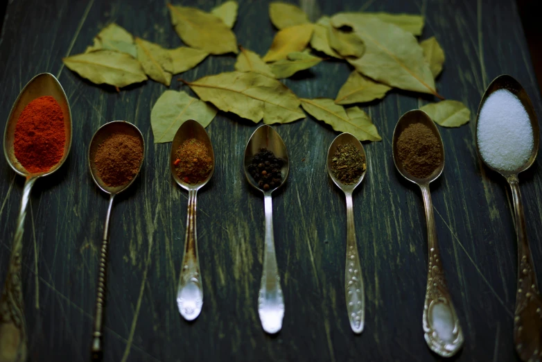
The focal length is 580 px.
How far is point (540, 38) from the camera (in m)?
0.467
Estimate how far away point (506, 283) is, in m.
0.295
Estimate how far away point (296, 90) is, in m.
0.356
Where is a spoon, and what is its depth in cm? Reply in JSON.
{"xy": [436, 284], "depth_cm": 29.0}
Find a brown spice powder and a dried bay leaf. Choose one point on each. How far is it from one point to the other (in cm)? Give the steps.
Brown spice powder: pixel (118, 159), depth ≈ 31.5 cm
Dried bay leaf: pixel (250, 96), depth ≈ 34.4 cm
Offset across the image ≈ 8.0 cm
Depth offset = 34.4 − 31.5 = 2.9 cm
Straight-line distance = √(offset across the image² + depth offset²) = √(8.0² + 2.9²) = 8.5 cm
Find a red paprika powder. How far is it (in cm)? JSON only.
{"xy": [40, 135], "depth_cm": 31.9}
